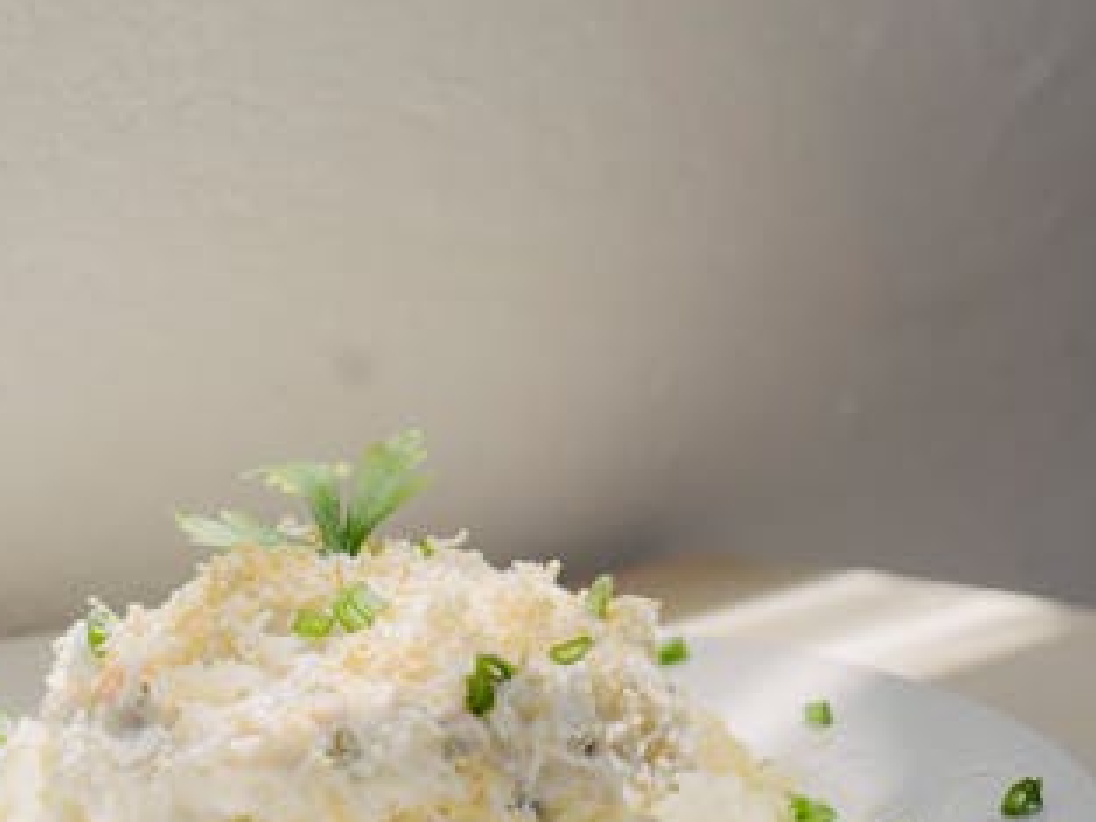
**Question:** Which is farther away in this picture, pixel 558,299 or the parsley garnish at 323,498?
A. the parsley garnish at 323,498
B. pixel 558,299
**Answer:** B.

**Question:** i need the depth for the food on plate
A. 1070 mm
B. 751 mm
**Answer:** B.

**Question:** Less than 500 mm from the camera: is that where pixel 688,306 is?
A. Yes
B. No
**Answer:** B.

